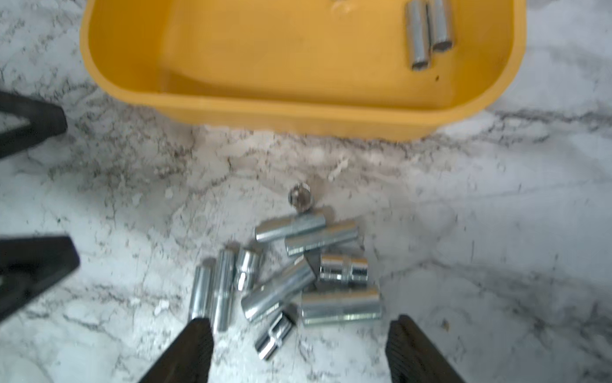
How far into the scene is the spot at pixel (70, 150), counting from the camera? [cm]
Close to 23.0 centimeters.
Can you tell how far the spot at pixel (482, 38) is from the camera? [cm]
Estimated at 17.7 centimeters.
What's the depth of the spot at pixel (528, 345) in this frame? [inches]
The depth is 7.2 inches.
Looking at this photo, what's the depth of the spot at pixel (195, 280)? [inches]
It's about 7.9 inches away.
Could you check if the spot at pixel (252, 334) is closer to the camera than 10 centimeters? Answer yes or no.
No.
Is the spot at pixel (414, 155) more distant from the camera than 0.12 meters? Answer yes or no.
Yes.
